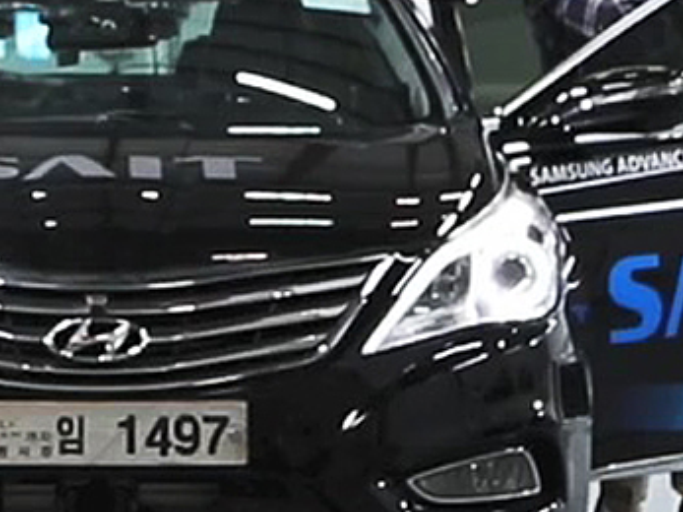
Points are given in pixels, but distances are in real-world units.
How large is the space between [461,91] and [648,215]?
24.3 inches

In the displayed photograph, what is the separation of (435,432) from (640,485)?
2.48m

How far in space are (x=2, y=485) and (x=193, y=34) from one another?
1.24 meters

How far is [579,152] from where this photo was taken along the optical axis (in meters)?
7.66

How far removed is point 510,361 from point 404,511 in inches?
11.1

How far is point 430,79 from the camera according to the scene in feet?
23.2

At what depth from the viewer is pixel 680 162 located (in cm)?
765

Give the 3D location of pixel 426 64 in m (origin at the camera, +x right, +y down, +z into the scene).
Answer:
(0.14, -0.32, 7.11)

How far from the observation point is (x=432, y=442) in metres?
6.17

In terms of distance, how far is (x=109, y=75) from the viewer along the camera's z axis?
6964mm

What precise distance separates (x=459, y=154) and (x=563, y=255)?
0.29m

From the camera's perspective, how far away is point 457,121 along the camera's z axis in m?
6.93

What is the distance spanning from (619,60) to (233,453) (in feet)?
5.95

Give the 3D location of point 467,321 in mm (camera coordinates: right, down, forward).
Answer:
(183, 96, 6247)

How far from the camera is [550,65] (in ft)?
28.6

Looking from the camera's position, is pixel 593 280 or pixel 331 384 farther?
pixel 593 280

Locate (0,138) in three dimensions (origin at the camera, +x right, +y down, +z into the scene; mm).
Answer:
(-532, -183, 6647)

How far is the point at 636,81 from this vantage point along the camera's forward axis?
738 centimetres

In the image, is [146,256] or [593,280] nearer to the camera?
[146,256]

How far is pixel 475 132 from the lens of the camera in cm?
688
